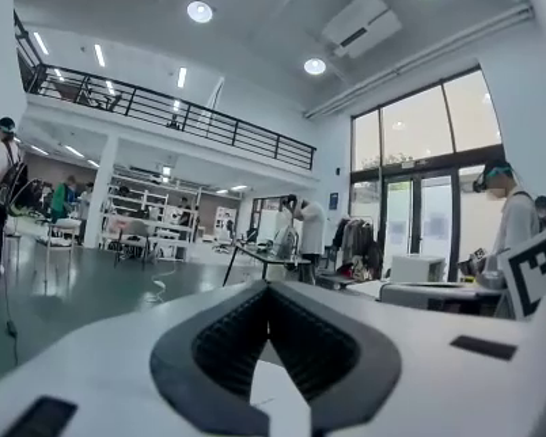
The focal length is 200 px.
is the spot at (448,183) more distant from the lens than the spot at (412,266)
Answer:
yep
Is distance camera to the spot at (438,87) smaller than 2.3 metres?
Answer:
nope
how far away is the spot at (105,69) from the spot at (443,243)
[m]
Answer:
11.20
